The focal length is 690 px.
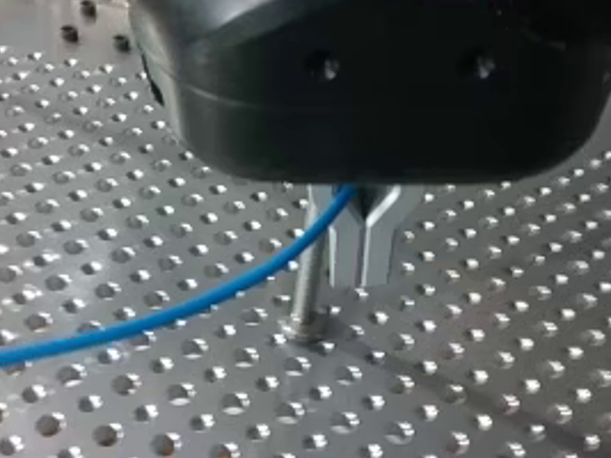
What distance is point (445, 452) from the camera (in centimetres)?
24.9

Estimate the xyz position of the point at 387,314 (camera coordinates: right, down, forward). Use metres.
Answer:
(0.034, 0.036, 0.290)

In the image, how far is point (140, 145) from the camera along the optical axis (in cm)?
34.8

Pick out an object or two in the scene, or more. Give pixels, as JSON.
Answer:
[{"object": "blue cable", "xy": [99, 333]}]

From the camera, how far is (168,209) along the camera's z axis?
1.053 feet

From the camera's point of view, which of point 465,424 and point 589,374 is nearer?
point 465,424

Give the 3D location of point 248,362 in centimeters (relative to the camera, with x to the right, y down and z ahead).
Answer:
(-2.2, 5.3, 27.3)

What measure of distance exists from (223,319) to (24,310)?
3.04 inches

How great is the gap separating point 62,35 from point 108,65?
3.7 centimetres

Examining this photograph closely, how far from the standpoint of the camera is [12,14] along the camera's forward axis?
0.416 meters

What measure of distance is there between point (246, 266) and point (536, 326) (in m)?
0.126

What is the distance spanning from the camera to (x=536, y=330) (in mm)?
293

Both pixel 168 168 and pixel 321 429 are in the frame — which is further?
pixel 168 168

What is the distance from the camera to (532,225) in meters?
0.339

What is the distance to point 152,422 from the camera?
0.245 m

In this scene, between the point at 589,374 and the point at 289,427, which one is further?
the point at 589,374

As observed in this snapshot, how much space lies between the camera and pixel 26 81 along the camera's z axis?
1.224 ft

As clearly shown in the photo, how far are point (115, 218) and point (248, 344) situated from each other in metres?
0.089
